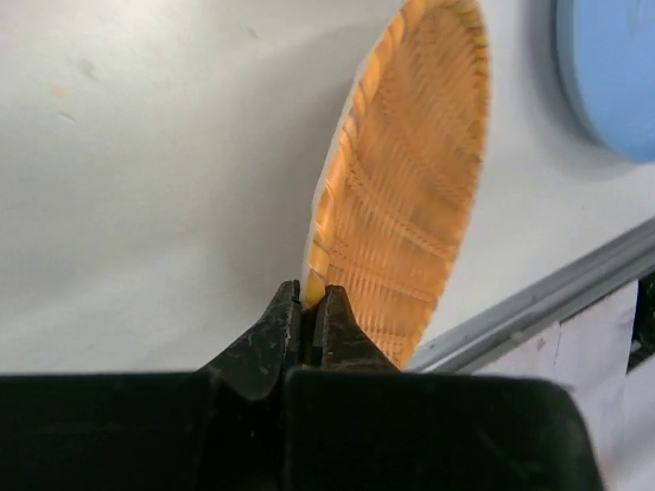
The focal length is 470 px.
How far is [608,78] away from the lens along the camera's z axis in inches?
11.46

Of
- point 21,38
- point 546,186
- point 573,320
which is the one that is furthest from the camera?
point 573,320

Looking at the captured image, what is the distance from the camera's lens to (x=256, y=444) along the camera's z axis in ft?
0.174

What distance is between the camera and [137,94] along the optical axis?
0.583ft

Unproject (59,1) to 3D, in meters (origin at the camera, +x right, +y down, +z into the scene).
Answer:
(-0.091, -0.083, 0.158)

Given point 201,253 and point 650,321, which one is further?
point 650,321

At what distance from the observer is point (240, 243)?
0.217m

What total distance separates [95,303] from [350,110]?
14.1 cm

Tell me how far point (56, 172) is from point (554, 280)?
1.040 ft

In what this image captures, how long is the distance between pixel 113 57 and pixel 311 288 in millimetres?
119

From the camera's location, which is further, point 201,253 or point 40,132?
point 201,253

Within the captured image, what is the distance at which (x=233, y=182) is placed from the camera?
20.6cm

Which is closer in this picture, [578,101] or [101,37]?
[101,37]

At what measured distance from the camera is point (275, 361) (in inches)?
3.33

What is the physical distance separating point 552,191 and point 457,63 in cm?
15.0

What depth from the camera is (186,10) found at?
0.176m

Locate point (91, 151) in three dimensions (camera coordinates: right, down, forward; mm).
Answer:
(-90, -36, 177)

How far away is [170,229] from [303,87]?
3.35 inches

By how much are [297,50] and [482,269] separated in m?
0.179

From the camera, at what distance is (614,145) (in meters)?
0.294

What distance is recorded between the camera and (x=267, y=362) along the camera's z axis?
0.084 m

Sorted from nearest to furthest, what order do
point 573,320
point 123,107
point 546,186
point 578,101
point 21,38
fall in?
point 21,38 < point 123,107 < point 578,101 < point 546,186 < point 573,320

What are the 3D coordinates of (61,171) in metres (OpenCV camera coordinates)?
(-0.100, -0.028, 0.175)
